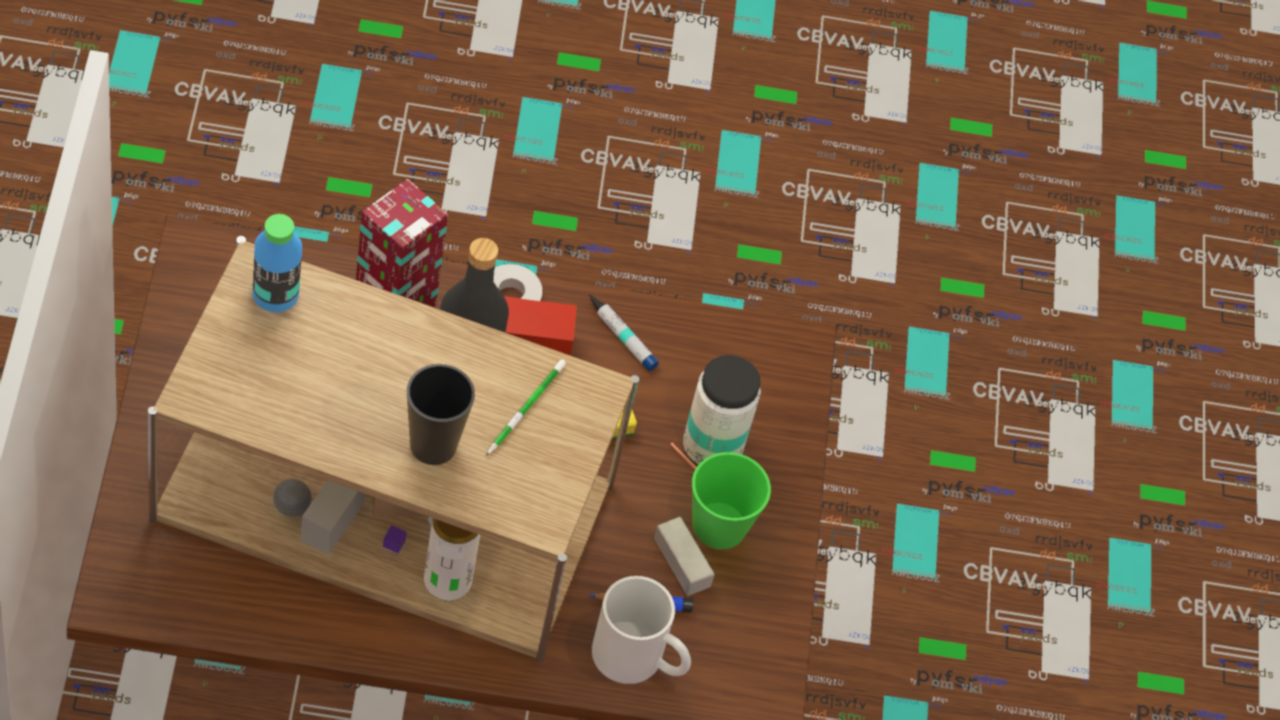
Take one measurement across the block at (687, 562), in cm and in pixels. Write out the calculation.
True size ≈ 8.8 cm
Edge pixels: (664, 523), (703, 589)
Apparent size = sqrt((703 - 664)^2 + (589 - 523)^2) = 77 px
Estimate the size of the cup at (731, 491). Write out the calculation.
True size ≈ 10.7 cm
Edge pixels: (731, 452), (731, 547)
Apparent size = 547 - 452 = 95 px
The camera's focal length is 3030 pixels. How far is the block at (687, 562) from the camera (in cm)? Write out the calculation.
Depth = focal length * true size / apparent size = 3030 * 8.8 / 77 = 346.3 cm
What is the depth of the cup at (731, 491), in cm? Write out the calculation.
Depth = focal length * true size / apparent size = 3030 * 10.7 / 95 = 341.3 cm
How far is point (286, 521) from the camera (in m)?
3.359
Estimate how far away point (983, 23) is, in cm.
471.8
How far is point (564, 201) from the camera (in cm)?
442.1
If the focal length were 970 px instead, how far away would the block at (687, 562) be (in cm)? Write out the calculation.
Depth = focal length * true size / apparent size = 970 * 8.8 / 77 = 110.9 cm
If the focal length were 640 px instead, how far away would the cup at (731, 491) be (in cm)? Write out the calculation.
Depth = focal length * true size / apparent size = 640 * 10.7 / 95 = 72.1 cm
